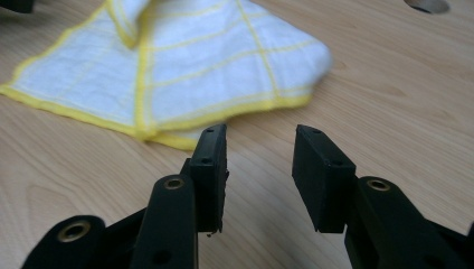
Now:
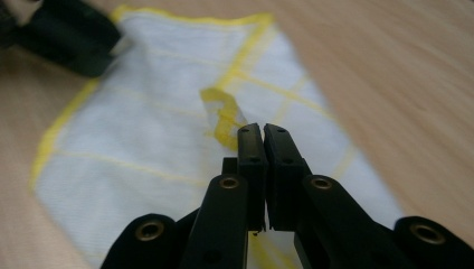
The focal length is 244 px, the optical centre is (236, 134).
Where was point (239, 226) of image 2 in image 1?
on the gripper
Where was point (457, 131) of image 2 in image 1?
[291, 0]
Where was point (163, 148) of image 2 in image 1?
[90, 43]
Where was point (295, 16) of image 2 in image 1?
out of view
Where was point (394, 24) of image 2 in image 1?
out of view
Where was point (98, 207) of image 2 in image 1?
[50, 76]
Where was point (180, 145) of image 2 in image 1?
[101, 40]
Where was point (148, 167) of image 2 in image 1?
[80, 53]
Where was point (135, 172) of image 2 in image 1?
[72, 56]
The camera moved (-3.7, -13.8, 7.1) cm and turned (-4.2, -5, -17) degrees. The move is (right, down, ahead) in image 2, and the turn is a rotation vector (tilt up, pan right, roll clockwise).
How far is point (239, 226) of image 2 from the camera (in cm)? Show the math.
In image 1: it moves with the camera, so can't triangulate
Estimated depth ≈ 5.5 cm
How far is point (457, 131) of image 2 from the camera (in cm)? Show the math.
In image 1: (291, 0)
Lens distortion: small
Without the rotation = (291, 0) rotated by (4.2, 5, 17) degrees = (359, -2)
Parallax in y = -2 - 131 = -133 px
Pixels from centre = -2 - 134 = -136 px
Depth = (focal length · move down - pixels from centre · move ahead) / parallax = (244 · (-13.8) - (-136) · 7.1) / (-133) = (-3367.2 - (-965.6)) / (-133) = -2401.6 / (-133) = 18.1 cm
